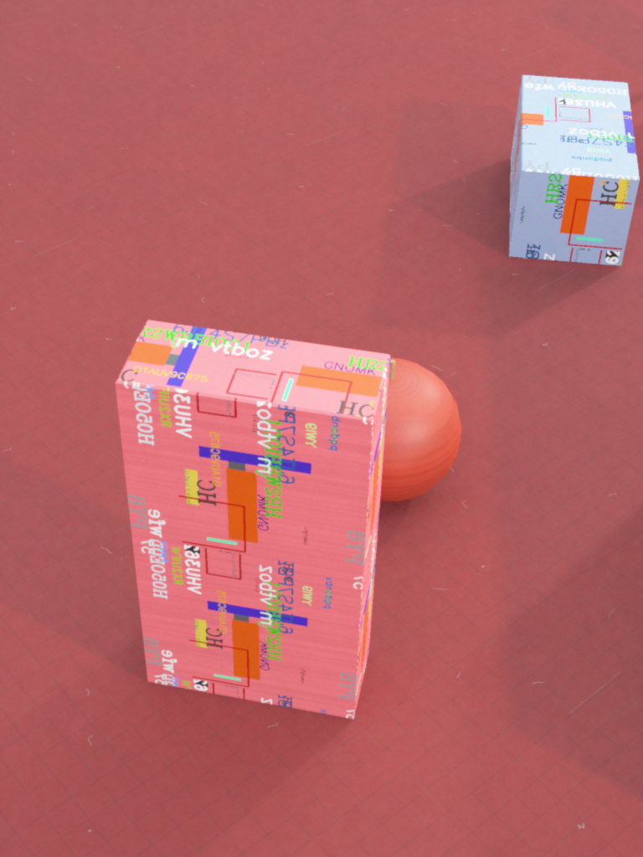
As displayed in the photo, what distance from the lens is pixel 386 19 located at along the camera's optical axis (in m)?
1.063

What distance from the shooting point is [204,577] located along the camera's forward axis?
0.506m

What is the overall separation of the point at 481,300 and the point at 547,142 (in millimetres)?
109

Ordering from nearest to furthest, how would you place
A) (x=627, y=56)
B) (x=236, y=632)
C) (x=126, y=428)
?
(x=126, y=428) → (x=236, y=632) → (x=627, y=56)

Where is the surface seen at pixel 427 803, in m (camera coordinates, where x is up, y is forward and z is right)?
(-0.150, 0.519, 0.043)

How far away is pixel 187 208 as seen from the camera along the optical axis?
84.3cm

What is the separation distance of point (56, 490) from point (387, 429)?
0.172 metres

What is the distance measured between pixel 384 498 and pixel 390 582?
0.042 m

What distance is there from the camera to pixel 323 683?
1.755 ft

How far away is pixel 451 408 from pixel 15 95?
0.499 meters

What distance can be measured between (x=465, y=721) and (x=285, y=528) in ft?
0.441

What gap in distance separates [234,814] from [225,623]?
0.075m

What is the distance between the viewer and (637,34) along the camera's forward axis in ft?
3.452

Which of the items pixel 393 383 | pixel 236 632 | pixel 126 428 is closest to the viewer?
pixel 126 428

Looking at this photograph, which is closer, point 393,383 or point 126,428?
point 126,428

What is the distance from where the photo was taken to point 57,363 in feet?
2.365

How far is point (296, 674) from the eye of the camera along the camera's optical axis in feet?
1.755

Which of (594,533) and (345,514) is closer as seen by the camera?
(345,514)

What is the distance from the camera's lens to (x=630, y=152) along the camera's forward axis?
2.574 ft

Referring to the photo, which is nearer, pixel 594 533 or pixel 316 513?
pixel 316 513

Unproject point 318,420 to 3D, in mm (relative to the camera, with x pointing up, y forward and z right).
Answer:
(3, 439, -1)

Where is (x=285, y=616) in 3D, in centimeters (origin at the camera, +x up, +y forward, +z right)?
(-7.4, 51.1, -1.4)

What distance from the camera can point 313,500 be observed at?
0.465 m
